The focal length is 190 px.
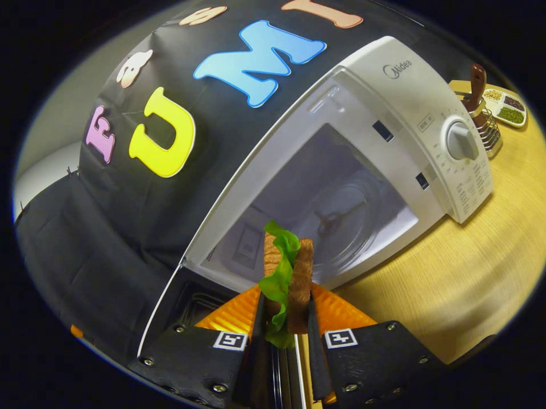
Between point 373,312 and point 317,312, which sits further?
point 373,312

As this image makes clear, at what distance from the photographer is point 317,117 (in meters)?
0.122

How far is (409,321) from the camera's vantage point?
12.3cm

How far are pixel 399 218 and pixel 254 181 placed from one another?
0.634 feet

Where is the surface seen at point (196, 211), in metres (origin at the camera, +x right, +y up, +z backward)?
(-0.283, -0.026, -0.633)

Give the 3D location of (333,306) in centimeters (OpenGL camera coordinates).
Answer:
(3.6, -7.1, -9.2)

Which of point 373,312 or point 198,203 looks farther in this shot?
point 198,203

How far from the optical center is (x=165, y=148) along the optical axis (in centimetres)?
53.1

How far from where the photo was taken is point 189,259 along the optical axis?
22.9 centimetres

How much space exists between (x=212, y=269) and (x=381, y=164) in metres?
0.257

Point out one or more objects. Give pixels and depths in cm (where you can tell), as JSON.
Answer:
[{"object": "sandwich", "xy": [288, 272], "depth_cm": 11.5}, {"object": "microwave", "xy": [373, 170]}]

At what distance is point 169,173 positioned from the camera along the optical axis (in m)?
0.571

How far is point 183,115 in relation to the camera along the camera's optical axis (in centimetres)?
47.1

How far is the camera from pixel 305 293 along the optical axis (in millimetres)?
103

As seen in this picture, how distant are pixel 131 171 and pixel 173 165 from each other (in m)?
0.266

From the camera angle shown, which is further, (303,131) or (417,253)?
(417,253)

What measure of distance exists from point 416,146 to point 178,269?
12.47 inches

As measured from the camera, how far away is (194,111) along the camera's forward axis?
46.5 centimetres
